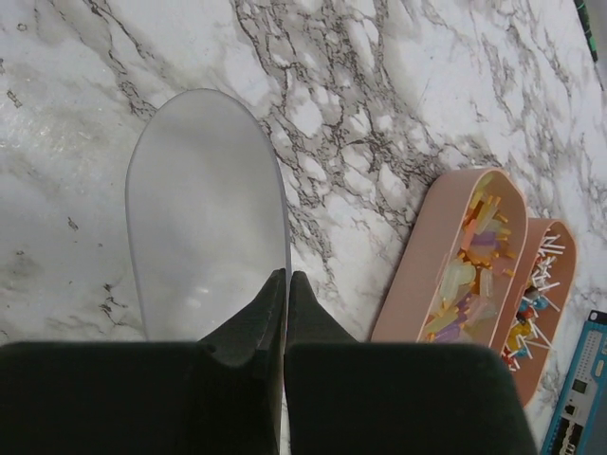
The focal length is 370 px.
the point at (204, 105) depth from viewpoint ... 19 centimetres
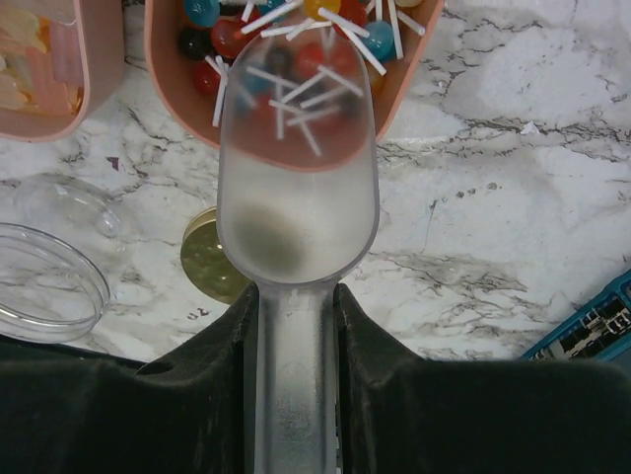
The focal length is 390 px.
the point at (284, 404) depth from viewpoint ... 12 centimetres
